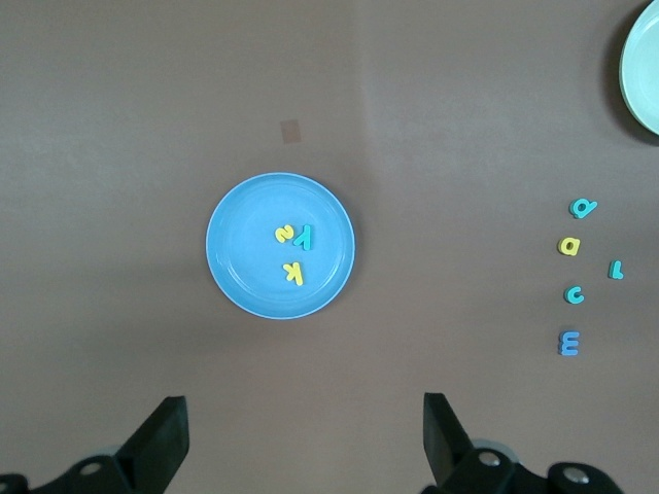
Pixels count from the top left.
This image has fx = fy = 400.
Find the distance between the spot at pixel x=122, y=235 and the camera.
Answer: About 55.0 cm
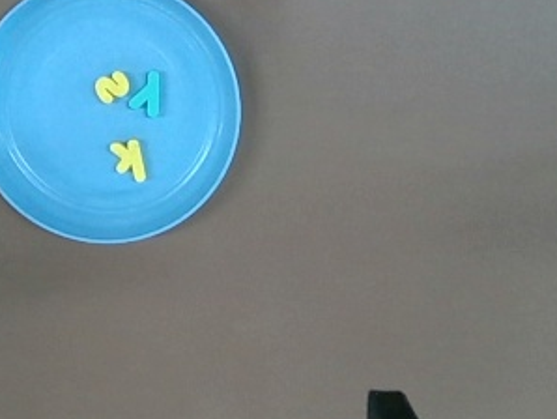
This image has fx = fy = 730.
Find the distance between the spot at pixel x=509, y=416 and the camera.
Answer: About 64.5 cm
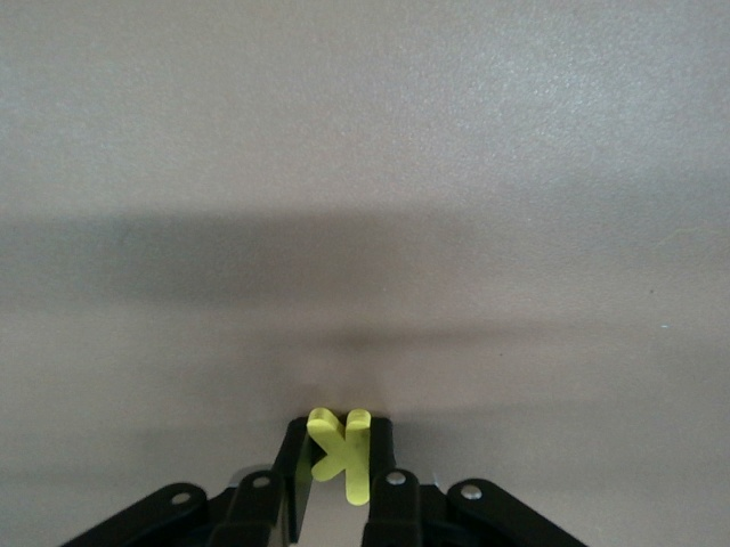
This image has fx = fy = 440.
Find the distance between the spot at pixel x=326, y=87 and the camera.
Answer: About 12.9 cm
